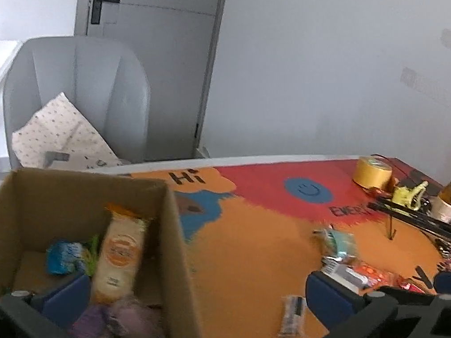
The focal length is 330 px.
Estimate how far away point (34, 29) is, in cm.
145.7
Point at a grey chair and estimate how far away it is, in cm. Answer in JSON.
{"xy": [78, 94], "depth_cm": 99.1}
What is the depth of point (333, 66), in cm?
116.6
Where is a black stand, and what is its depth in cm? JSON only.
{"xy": [420, 218], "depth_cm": 54.9}
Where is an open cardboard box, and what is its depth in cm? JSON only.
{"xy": [178, 254], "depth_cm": 23.8}
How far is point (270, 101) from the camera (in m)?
1.551
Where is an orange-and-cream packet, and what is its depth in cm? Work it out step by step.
Position in the image: (120, 254)
Edges: (100, 253), (140, 264)
Apparent size = √((140 − 100)² + (264 − 253)²) = 41 px
Actual size ≈ 3.7 cm
Distance = focal length × actual size / apparent size = 330 × 3.7 / 41 = 29.8 cm
